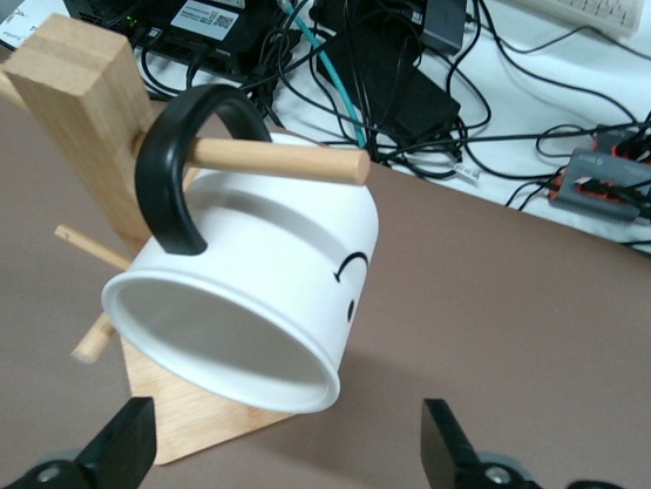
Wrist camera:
- measured depth of pixel (128, 441): 13 cm
- the cup seen at (256, 307) camera distance: 14 cm
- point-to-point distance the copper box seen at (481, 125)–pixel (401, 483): Not in this picture
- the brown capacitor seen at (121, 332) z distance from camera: Brown capacitor not found
